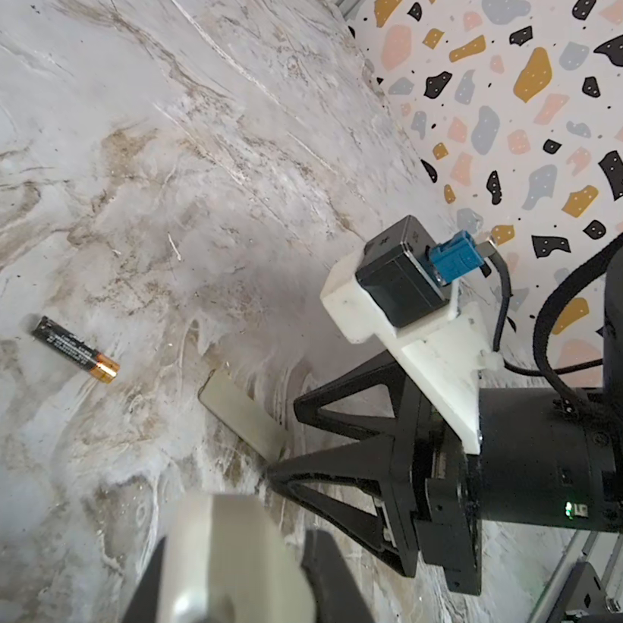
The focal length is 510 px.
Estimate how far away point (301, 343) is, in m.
0.36
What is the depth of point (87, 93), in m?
0.34
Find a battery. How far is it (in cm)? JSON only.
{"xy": [48, 332], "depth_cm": 23.7}
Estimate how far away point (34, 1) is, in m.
0.35
